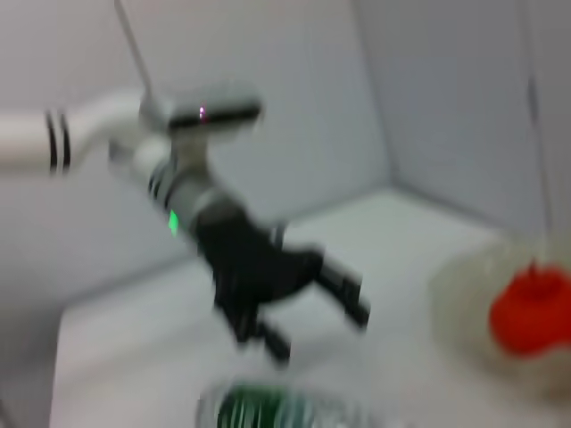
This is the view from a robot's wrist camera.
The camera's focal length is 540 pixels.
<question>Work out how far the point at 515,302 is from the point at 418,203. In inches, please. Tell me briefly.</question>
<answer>About 17 inches apart.</answer>
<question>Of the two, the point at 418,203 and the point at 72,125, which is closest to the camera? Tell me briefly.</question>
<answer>Going with the point at 72,125.</answer>
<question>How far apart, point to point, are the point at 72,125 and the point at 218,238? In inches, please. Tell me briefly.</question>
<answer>Roughly 7 inches in a straight line.</answer>
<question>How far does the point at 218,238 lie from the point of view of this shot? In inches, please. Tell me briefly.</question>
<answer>18 inches from the camera.</answer>
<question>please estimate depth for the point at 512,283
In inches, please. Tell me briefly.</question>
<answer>Close to 19 inches.</answer>
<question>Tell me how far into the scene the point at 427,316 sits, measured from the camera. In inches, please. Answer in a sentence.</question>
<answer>It's 23 inches away.</answer>
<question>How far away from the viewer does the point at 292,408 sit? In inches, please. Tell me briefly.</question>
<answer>Looks like 16 inches.</answer>
